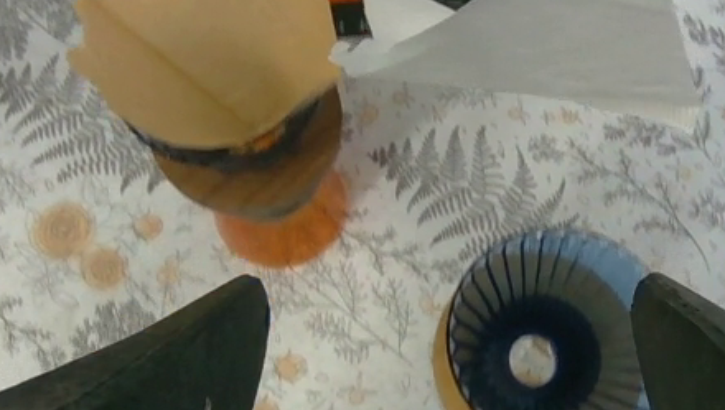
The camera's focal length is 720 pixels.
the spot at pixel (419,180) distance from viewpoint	20.5 in
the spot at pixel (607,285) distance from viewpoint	12.1 in
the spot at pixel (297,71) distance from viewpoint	13.7 in
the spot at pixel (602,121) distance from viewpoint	20.9 in
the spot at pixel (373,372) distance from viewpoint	18.7 in
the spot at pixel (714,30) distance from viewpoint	21.8 in
